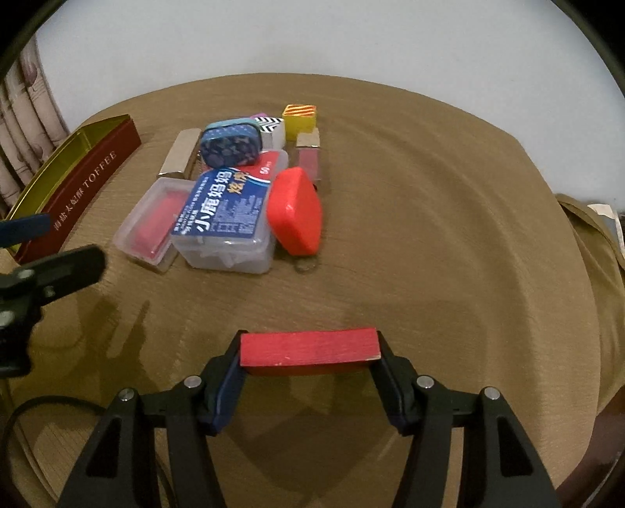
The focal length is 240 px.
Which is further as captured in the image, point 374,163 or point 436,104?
point 436,104

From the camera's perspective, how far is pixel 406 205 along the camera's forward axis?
0.17m

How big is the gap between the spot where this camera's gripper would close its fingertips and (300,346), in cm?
3.8

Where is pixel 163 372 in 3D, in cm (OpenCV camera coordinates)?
(-8.5, 6.1, 10.9)

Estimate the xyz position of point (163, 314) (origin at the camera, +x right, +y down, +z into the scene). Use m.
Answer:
(-0.091, 0.029, 0.126)

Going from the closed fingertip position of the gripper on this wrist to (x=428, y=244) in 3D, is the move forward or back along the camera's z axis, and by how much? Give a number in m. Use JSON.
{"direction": "forward", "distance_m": 0.023}

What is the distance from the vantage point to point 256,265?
0.434 feet

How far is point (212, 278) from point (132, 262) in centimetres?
7.3

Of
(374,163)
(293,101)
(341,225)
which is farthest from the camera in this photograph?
(293,101)

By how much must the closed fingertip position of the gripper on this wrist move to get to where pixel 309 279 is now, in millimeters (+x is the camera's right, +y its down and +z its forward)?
(-2, -29, 11)

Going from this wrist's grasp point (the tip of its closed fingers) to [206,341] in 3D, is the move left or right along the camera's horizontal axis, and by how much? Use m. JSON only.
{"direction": "left", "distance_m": 0.059}

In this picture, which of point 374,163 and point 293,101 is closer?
point 374,163

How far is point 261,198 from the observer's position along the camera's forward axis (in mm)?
127

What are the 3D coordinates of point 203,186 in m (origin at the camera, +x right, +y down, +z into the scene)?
(-0.066, -0.050, 0.132)

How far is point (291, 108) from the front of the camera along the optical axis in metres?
0.20

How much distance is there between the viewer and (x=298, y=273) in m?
0.14

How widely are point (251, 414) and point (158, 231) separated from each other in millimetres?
127

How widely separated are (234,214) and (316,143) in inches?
4.17

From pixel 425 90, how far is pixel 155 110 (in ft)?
1.64

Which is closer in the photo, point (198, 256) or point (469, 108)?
point (198, 256)

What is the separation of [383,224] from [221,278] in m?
0.11

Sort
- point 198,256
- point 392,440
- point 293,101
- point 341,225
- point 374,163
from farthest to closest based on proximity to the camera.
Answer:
point 293,101
point 374,163
point 341,225
point 198,256
point 392,440

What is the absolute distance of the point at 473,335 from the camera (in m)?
0.12

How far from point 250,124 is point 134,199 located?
142 millimetres

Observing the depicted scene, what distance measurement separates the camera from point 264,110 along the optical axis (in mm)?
250

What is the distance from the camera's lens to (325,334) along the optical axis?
9.5 cm

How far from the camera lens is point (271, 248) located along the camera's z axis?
0.13 meters
